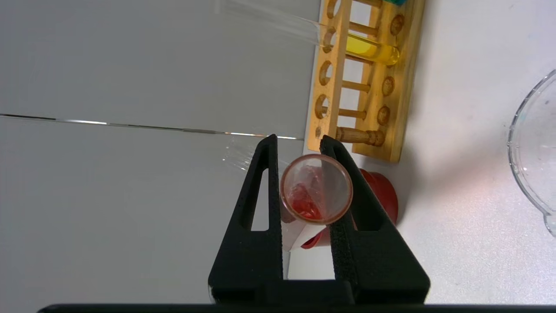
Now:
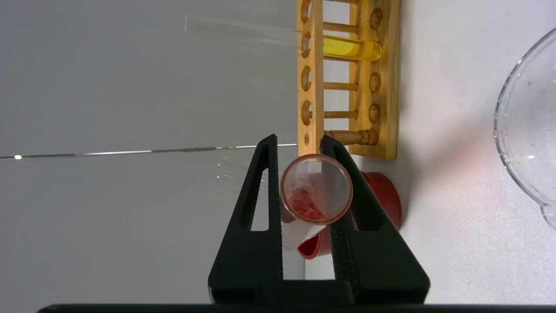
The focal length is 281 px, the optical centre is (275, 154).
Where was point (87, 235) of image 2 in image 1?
[78, 205]
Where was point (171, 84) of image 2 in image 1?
[181, 62]
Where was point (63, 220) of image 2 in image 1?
[55, 187]
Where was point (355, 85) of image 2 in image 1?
[366, 86]
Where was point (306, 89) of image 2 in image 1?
[323, 84]
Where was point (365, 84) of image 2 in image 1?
[378, 87]
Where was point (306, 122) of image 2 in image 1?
[319, 116]
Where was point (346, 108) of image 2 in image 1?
[355, 107]
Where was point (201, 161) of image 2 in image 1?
[202, 144]
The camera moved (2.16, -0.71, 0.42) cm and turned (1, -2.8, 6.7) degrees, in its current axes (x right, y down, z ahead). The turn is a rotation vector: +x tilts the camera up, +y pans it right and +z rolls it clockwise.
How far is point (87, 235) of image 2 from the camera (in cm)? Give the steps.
Match in image 1: (78, 205)
Lens distortion: small
Without the rotation = (78, 205) rotated by (-1, 2.8, -6.7) degrees = (104, 230)
Parallax in x = 104 − 87 = 17 px
Pixels from centre = 104 − 275 = -171 px
Depth = (focal length × move right − pixels from centre × move ahead) / parallax = (281 × 2.16 − (-171) × 0.42) / 17 = (606.96 − (-71.82)) / 17 = 678.78 / 17 = 39.9 cm
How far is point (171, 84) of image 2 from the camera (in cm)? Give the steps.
Match in image 1: (181, 62)
Lens distortion: small
Without the rotation = (181, 62) rotated by (-1, 2.8, -6.7) degrees = (187, 79)
Parallax in x = 187 − 171 = 16 px
Pixels from centre = 187 − 275 = -88 px
Depth = (focal length × move right − pixels from centre × move ahead) / parallax = (281 × 2.16 − (-88) × 0.42) / 16 = (606.96 − (-36.96)) / 16 = 643.92 / 16 = 40.2 cm
